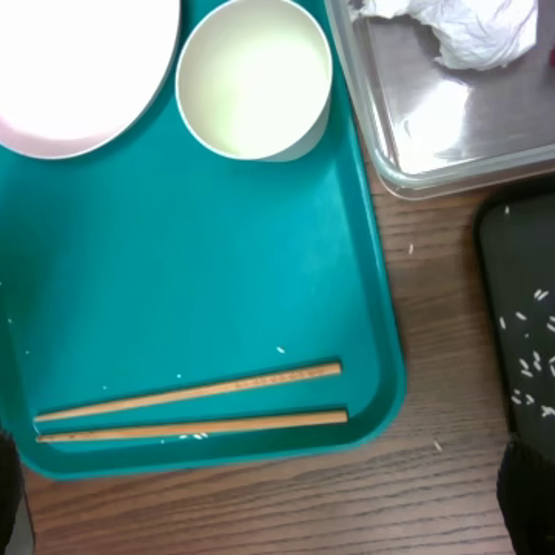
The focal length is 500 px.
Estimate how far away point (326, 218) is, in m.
0.317
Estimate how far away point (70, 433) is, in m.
0.381
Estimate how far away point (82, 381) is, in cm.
37.7
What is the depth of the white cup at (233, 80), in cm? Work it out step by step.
Physical size ≈ 7.6 cm
Opposite edges: (176, 80), (330, 80)
Apparent size = 330 - 176 = 154 px
Distance = focal length × physical size / apparent size = 500 × 7.6 / 154 = 24.7 cm
